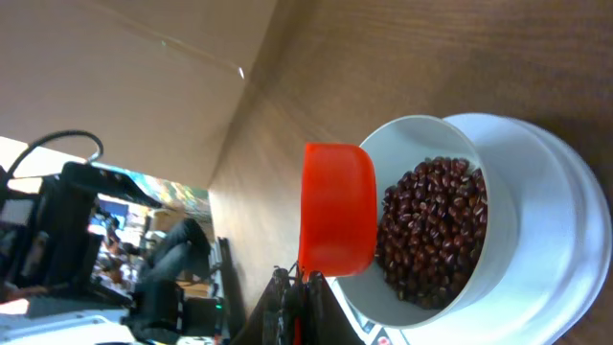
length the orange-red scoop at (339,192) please 4.9 cm
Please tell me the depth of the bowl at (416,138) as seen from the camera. 20.0 cm
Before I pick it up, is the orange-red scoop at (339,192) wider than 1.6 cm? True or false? true
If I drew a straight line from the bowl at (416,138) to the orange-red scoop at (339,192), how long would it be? 11.3 cm
